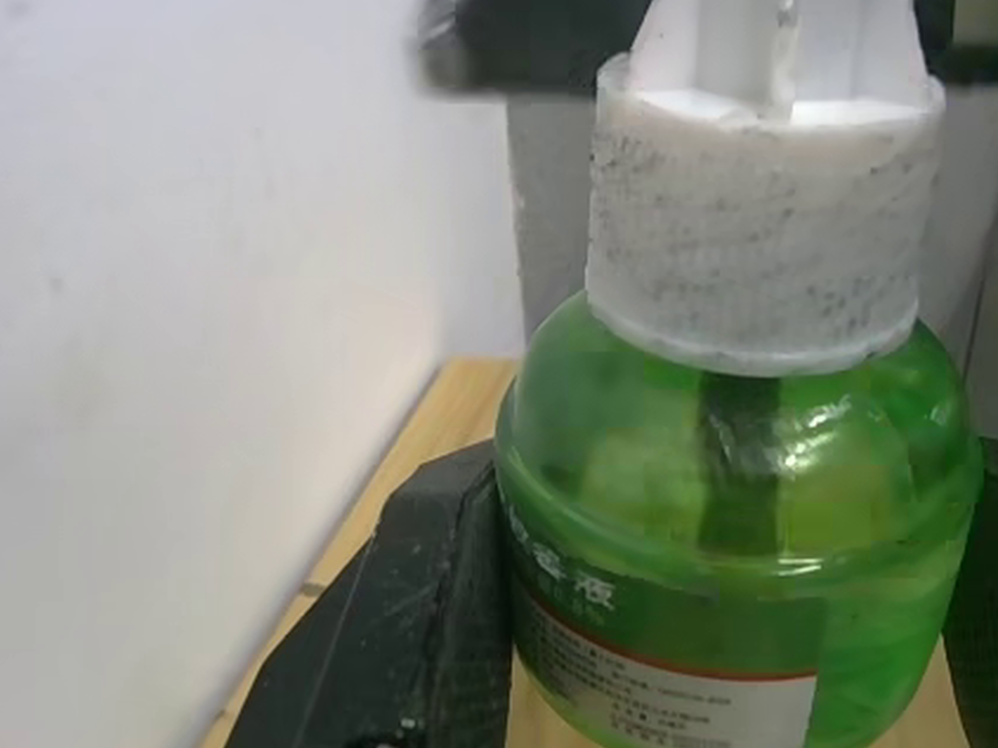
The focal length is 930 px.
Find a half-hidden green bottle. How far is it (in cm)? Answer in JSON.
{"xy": [742, 536], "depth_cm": 6.6}
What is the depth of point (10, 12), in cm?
24.8
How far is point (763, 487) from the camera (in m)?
0.065
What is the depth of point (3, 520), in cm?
25.2
